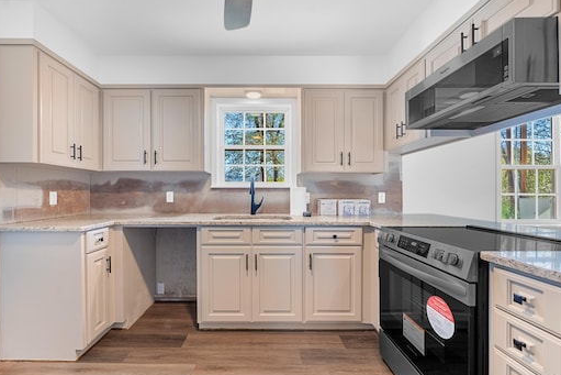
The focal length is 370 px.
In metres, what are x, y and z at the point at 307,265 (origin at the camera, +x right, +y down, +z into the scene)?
(0.23, 0.64, 3.03)

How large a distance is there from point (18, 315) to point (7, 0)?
83.4 inches

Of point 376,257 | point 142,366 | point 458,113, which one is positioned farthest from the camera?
point 376,257

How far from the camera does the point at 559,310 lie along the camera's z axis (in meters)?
1.11

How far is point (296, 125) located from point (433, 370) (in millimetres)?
2685

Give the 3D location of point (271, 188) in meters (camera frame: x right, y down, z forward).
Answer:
(-0.09, 0.01, 3.84)

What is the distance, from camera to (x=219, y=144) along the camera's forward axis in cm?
395

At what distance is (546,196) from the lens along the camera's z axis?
3.74m

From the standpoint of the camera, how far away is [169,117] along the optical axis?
3539mm

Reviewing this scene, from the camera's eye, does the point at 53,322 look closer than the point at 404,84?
Yes

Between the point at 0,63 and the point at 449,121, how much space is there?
9.79 ft

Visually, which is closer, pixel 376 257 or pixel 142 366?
pixel 142 366

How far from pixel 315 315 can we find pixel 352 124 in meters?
1.75

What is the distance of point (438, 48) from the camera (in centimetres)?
245

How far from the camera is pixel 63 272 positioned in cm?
253

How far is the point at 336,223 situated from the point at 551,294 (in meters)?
1.90

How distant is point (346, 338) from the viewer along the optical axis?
291 cm

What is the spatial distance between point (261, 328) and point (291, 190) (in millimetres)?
1357

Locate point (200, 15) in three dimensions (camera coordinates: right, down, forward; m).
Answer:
(-0.59, -1.26, 2.76)

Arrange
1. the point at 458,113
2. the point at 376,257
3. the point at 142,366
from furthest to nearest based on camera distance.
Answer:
the point at 376,257
the point at 142,366
the point at 458,113

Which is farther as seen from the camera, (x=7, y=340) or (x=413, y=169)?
(x=413, y=169)

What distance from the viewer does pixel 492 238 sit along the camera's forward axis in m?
1.86

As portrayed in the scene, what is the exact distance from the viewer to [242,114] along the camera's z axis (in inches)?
156
